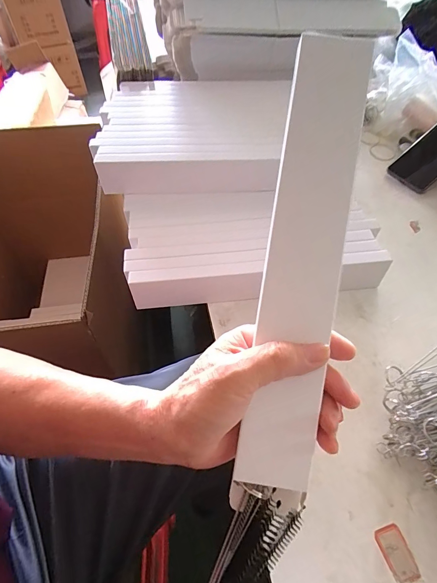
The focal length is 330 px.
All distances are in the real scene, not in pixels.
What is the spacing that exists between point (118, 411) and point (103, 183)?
0.327 meters

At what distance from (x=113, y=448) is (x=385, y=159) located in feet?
2.058

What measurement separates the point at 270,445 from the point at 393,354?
8.87 inches

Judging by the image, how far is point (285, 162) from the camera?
9.33 inches

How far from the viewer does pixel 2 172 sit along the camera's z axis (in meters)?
0.925

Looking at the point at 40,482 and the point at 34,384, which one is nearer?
the point at 34,384

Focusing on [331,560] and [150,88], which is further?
[150,88]

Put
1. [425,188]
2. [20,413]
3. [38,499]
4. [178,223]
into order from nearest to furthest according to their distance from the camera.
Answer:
[20,413] → [38,499] → [178,223] → [425,188]

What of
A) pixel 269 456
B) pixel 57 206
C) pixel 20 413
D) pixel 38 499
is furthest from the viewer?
pixel 57 206

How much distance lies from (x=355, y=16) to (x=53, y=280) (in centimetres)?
110.4

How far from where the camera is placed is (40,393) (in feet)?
0.863

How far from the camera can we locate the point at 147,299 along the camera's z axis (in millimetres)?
397

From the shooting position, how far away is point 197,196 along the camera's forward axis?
46.9cm

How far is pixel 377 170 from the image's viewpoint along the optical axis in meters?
0.582

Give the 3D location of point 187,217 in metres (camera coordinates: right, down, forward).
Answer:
(-0.041, -0.100, 0.444)

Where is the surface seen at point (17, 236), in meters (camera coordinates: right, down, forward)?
(-0.663, -0.183, 1.095)

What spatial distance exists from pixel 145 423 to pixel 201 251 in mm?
231

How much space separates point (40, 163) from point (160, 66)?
1.474 feet

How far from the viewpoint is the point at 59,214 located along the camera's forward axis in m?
1.076

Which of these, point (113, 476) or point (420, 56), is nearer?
point (113, 476)

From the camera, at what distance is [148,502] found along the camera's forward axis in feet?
1.173

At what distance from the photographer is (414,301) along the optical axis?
1.375 ft

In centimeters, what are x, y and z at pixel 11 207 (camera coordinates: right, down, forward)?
(-63.0, -25.5, 101.1)
